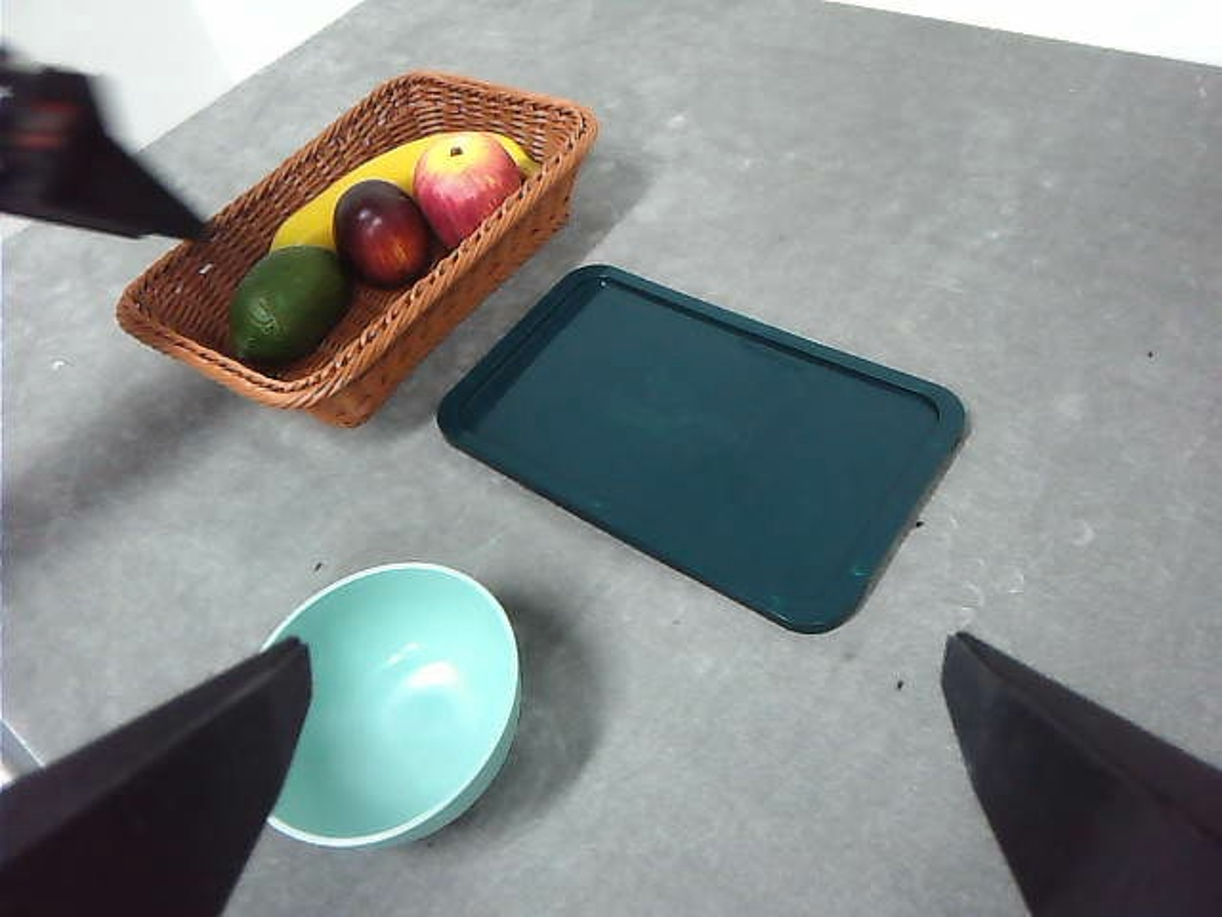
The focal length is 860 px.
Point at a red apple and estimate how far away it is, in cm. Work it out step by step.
Pixel: (468, 172)
Opposite edges: (425, 214), (497, 143)
Apparent size = √((497 - 425)² + (214 - 143)²) = 101 px
Actual size ≈ 6.2 cm
Depth = focal length × actual size / apparent size = 860 × 6.2 / 101 = 52.8 cm
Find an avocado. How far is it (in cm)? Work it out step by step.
Pixel: (291, 297)
Opposite edges: (289, 247), (289, 360)
Apparent size = 360 - 247 = 113 px
Actual size ≈ 6.9 cm
Depth = focal length × actual size / apparent size = 860 × 6.9 / 113 = 52.5 cm
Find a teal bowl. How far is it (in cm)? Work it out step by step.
Pixel: (409, 726)
Opposite edges: (390, 566), (396, 843)
Apparent size = √((396 - 390)² + (843 - 566)²) = 277 px
Actual size ≈ 12.0 cm
Depth = focal length × actual size / apparent size = 860 × 12.0 / 277 = 37.3 cm
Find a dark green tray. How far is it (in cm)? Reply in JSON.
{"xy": [766, 459], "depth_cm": 45.7}
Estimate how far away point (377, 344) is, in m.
0.47
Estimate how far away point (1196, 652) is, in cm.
36.7
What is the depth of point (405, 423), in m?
0.52
